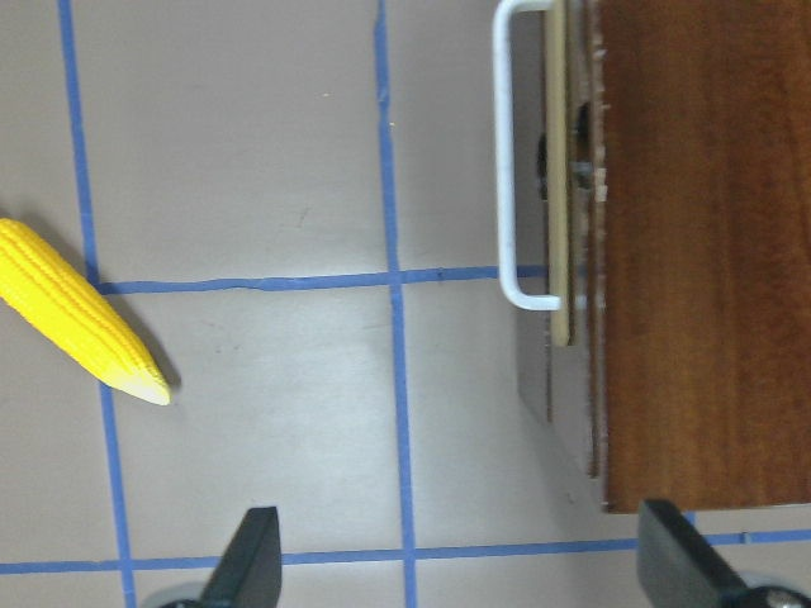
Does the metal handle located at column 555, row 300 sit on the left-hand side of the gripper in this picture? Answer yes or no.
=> no
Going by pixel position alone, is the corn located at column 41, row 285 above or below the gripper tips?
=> above
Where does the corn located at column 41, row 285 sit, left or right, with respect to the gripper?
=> left
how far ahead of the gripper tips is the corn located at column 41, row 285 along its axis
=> 27.6 cm
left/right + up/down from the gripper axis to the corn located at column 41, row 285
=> 28.6 cm to the left, then 4.2 cm up
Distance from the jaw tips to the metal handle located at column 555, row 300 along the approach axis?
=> 16.7 cm
